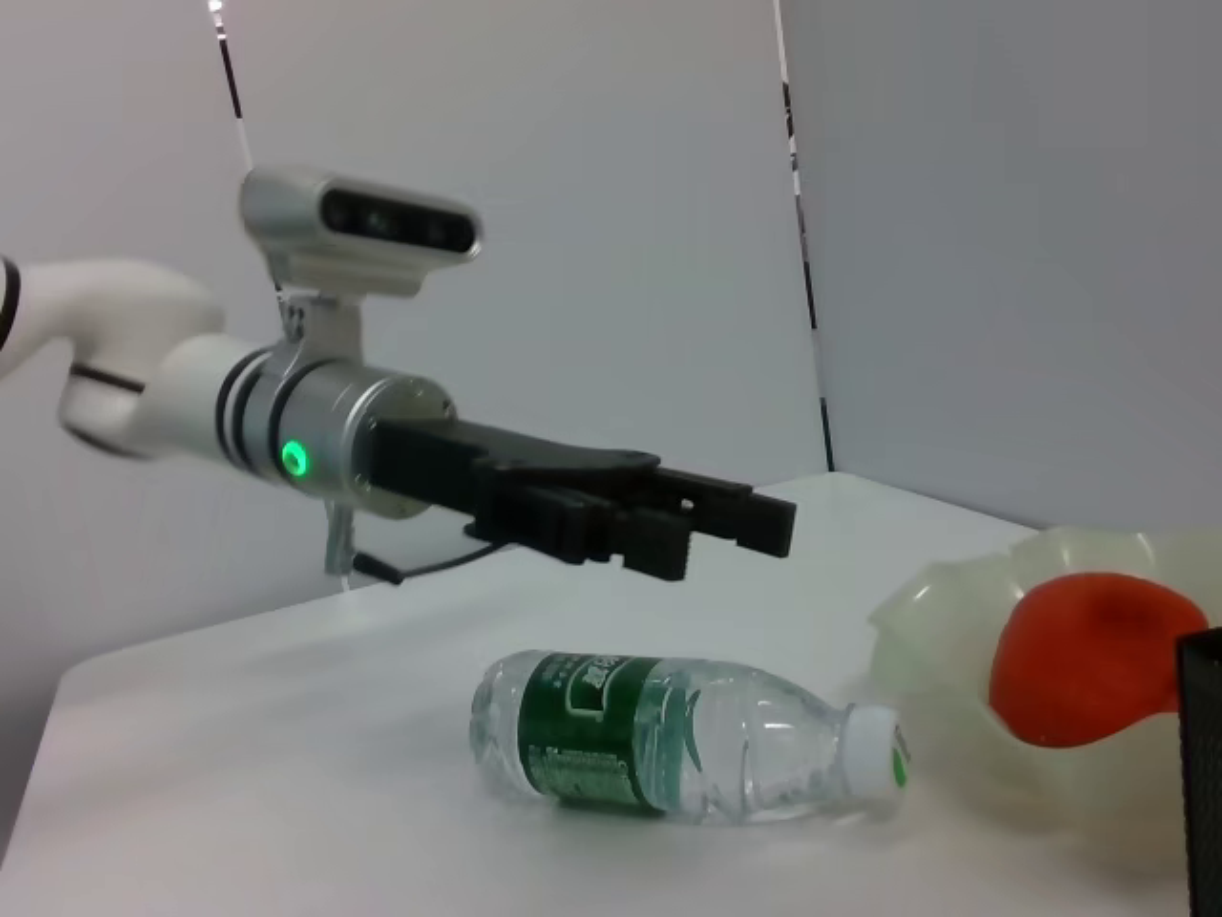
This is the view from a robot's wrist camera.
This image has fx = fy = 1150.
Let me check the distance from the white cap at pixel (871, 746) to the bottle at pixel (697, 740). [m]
They're about 0.064 meters apart.
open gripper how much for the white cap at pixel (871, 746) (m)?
I'd put it at 0.024 meters.
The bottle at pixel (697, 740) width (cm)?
Roughly 6.0 centimeters.
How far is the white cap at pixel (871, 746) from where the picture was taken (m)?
Maybe 0.420 meters.
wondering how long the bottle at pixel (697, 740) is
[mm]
It measures roughly 179 millimeters.
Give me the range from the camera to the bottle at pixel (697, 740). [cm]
Maybe 43.8 centimeters.
